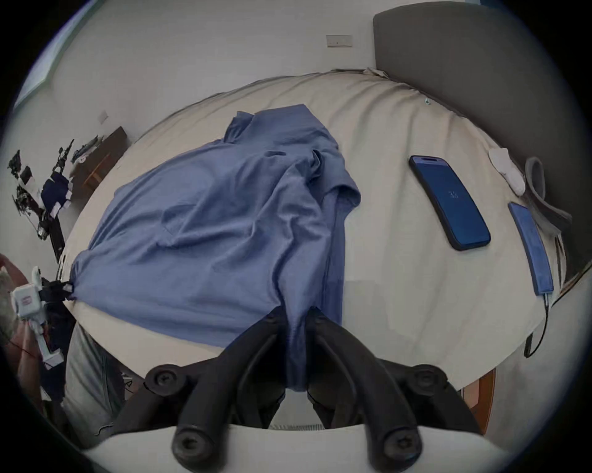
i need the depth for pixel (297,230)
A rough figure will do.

15 cm.

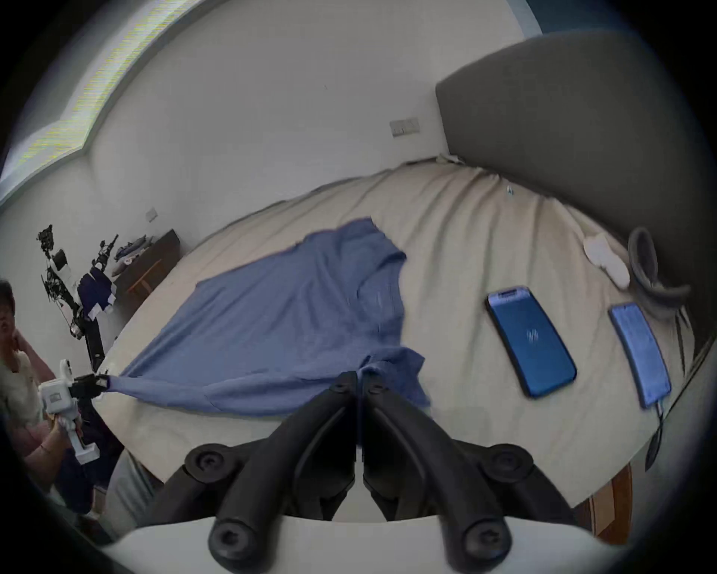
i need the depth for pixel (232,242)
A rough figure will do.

91 cm.

